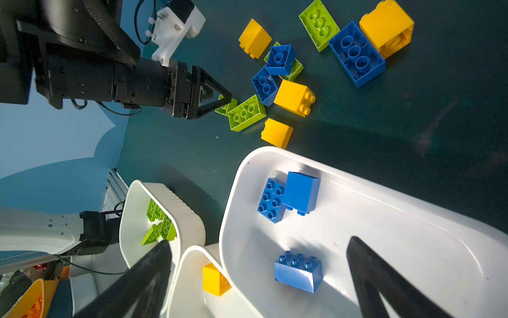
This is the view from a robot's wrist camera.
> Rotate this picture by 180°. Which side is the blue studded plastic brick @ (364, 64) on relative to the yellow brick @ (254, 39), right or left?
left
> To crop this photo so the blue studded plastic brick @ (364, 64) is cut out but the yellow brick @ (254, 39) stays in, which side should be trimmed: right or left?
right
